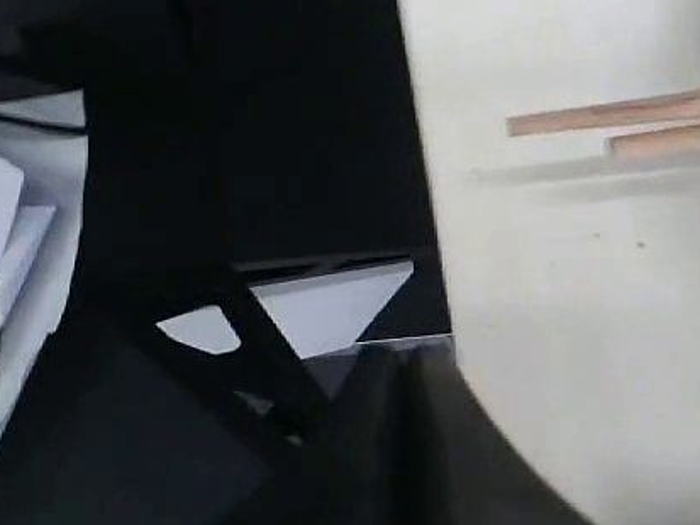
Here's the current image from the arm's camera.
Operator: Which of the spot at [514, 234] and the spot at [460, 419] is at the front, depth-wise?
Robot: The spot at [460, 419]
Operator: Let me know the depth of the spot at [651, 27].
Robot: 23 cm
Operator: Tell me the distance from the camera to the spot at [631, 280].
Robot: 24 cm
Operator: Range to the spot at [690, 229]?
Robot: 24 cm
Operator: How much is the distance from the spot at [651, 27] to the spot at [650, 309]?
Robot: 8 cm
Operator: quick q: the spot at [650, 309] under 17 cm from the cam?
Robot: No
